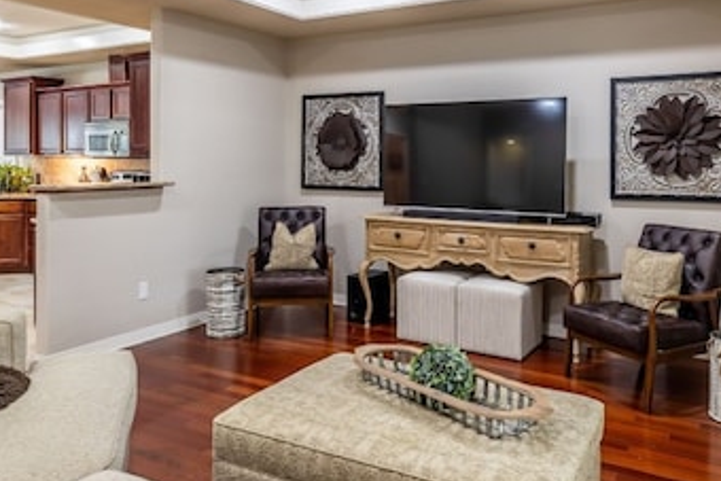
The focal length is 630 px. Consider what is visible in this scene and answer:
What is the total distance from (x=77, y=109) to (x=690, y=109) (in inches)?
244

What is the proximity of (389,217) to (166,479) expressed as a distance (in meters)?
2.57

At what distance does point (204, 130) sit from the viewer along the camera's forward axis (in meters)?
4.88

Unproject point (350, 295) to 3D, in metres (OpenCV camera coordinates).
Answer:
(-0.07, 0.42, 5.14)

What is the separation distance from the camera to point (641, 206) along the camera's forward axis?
4187mm

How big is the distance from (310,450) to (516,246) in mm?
2544

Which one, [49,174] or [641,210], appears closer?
[641,210]

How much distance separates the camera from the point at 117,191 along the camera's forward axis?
169 inches

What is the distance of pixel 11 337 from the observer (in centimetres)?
249

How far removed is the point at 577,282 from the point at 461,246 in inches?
33.4

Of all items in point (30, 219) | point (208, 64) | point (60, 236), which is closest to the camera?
point (60, 236)

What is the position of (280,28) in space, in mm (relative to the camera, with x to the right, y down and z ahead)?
(-659, -1780, 5061)

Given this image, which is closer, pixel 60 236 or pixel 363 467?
pixel 363 467

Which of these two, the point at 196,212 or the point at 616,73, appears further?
the point at 196,212

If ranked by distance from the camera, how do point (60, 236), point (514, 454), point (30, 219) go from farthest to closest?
1. point (30, 219)
2. point (60, 236)
3. point (514, 454)

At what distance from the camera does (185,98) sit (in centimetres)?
467

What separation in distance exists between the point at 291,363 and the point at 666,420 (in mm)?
2144

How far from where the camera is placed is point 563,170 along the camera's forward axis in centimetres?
410

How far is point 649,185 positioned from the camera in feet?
13.5

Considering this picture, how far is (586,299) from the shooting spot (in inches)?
160

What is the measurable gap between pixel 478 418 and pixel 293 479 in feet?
2.00

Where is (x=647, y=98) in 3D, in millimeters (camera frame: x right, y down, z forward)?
(1935, -960, 4041)

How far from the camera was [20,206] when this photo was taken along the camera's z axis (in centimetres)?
705
